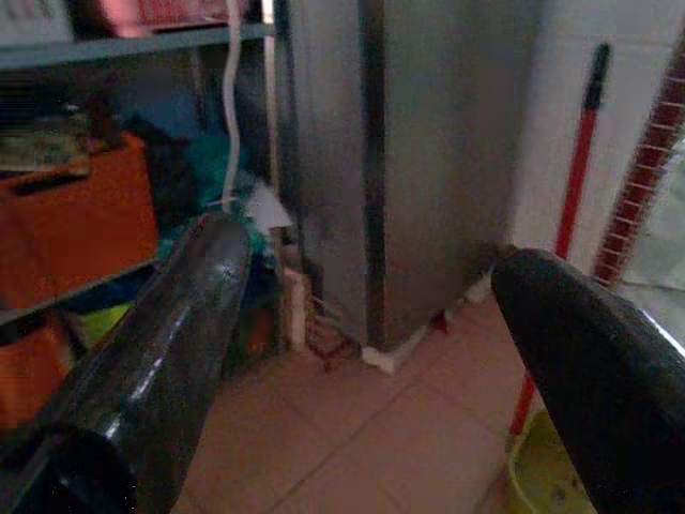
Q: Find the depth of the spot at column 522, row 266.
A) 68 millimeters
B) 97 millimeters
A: B)
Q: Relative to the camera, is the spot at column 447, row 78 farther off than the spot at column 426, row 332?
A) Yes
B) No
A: B)
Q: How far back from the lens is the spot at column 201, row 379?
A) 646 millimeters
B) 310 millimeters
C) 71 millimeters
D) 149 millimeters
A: C)
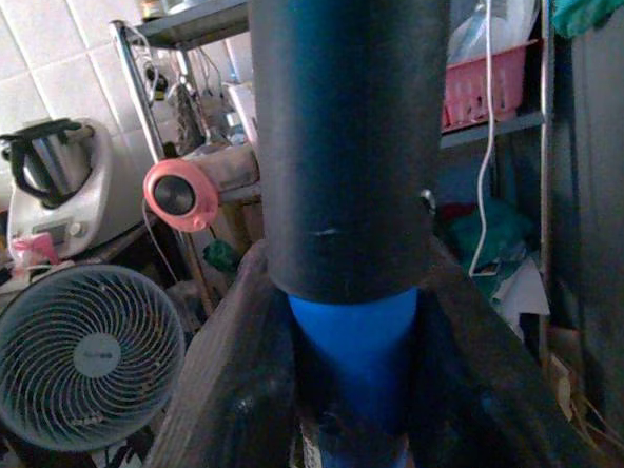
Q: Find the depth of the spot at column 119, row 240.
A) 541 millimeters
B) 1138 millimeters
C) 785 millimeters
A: B)
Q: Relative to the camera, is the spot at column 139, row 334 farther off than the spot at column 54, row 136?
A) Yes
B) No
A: B)
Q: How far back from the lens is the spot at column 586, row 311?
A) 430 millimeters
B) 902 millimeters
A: B)
